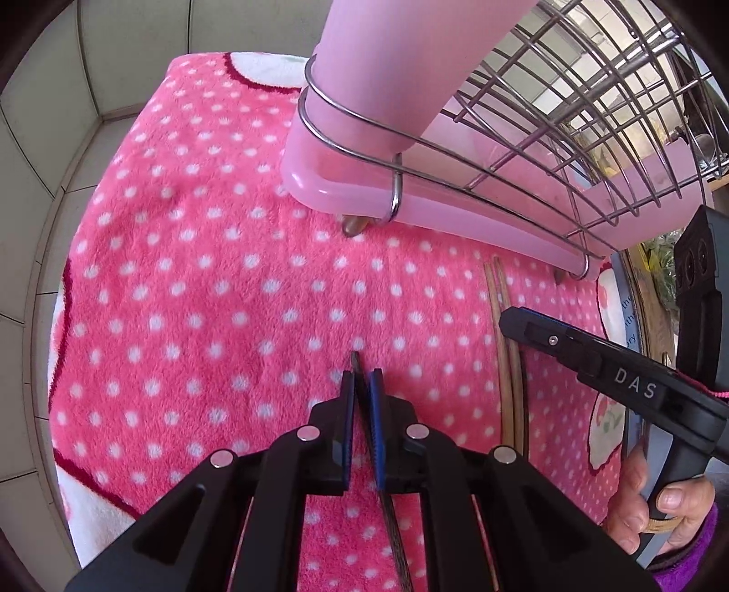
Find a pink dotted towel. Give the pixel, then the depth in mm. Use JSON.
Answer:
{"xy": [191, 291], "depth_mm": 108}

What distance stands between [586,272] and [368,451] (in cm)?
20.5

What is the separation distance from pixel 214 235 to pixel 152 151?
7.2cm

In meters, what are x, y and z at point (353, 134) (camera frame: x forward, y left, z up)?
(0.097, 0.003, 0.070)

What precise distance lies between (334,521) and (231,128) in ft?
0.723

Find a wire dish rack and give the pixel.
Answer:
(538,150)

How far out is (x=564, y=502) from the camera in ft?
0.142

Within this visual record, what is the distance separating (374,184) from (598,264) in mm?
214

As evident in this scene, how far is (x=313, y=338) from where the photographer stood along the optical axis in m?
0.123

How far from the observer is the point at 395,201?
11.3 centimetres

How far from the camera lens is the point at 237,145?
5.11 inches

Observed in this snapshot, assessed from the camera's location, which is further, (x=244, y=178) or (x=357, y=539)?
(x=244, y=178)

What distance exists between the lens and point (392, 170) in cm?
11.3

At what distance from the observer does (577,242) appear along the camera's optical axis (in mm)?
164

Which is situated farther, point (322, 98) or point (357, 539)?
point (357, 539)

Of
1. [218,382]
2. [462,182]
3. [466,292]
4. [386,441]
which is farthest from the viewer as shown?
[466,292]

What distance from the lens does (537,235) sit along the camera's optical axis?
14.9 centimetres

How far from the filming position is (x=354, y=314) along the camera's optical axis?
13.3cm

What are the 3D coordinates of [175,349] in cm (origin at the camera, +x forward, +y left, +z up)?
(10.0, 7.9, -1.8)
